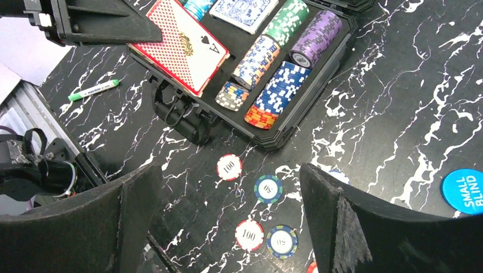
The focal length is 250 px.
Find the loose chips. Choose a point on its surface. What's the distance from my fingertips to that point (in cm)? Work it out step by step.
Where the fingertips would meet: at (228, 168), depth ≈ 14.9 cm
Loose chips: at (229, 166), depth ≈ 36.8 cm
Forward = object depth - fingertip depth = 36.8 - 14.9 = 21.9 cm
Right of the fingertips ≈ -1.0 cm
Down from the fingertips ≈ 2.4 cm
Total distance = sqrt(forward^2 + right^2 + down^2) = sqrt(21.9^2 + (-1.0)^2 + 2.4^2) = 22.1 cm
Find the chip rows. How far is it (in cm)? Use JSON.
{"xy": [283, 84], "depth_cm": 30.9}
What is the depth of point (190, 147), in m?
0.401
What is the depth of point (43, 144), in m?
0.491
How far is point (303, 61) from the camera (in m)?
0.323
